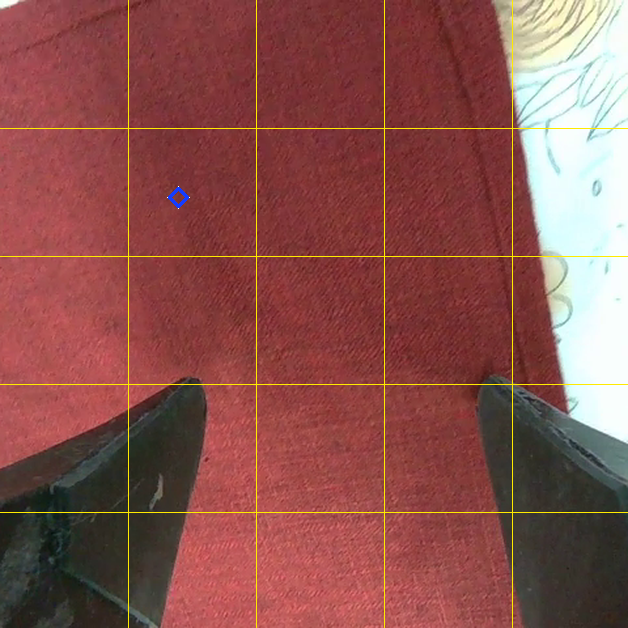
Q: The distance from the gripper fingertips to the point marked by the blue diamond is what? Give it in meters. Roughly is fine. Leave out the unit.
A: 0.07
